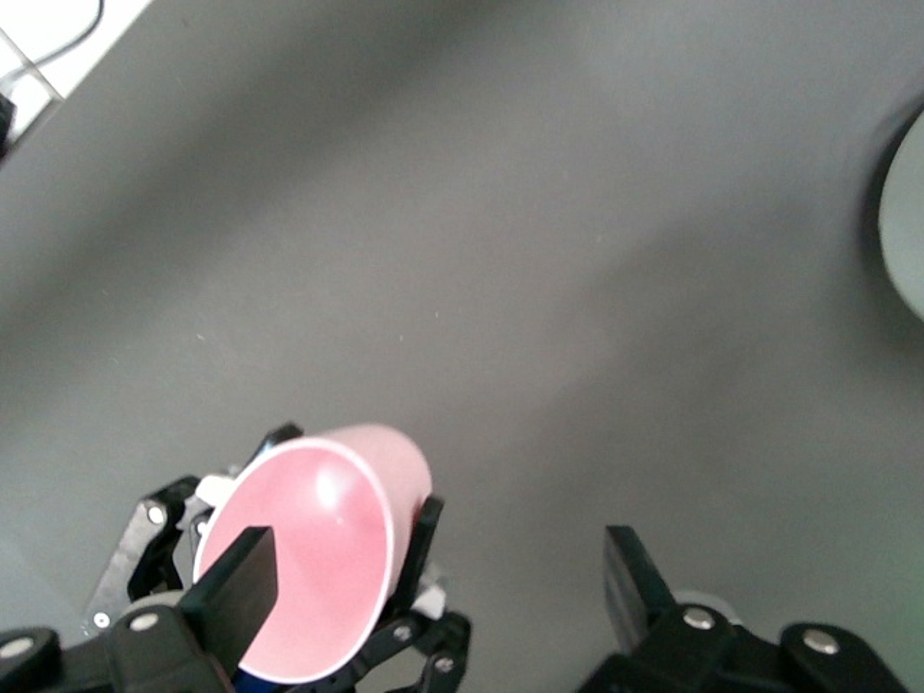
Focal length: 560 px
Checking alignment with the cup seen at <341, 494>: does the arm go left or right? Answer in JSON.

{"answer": "left"}

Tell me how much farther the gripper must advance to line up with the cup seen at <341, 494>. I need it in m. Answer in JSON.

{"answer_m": 0.083}

